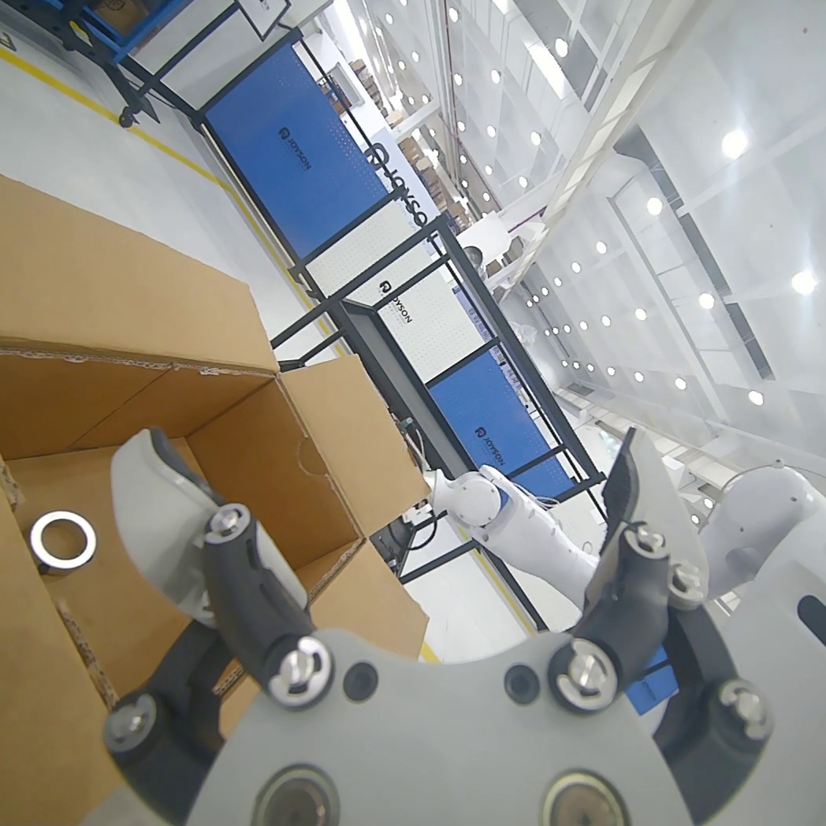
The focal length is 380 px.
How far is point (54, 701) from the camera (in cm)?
13.6
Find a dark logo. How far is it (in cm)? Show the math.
Location: (288, 142)
Edge pixels: (280, 128), (307, 169)
Apparent size = √((307 − 280)² + (169 − 128)²) = 49 px
Actual size ≈ 38.5 cm
Depth = focal length × actual size / apparent size = 380 × 38.5 / 49 = 298.6 cm
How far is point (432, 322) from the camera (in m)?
3.013
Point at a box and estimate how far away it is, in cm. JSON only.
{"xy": [92, 333], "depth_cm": 24.2}
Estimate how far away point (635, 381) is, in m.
6.163
